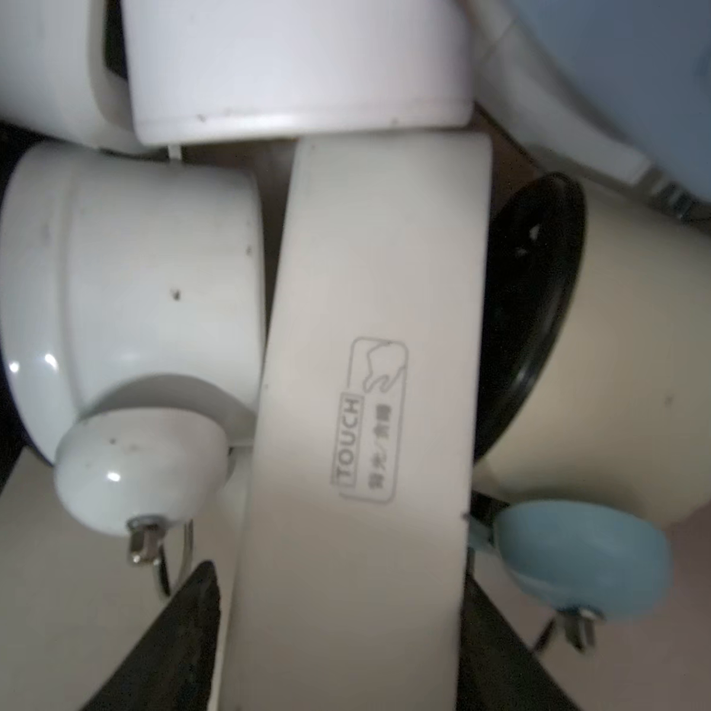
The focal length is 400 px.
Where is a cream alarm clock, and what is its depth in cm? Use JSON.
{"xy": [375, 277], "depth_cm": 8.5}
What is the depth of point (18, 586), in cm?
15.9
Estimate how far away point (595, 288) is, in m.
0.078
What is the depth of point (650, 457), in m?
0.080
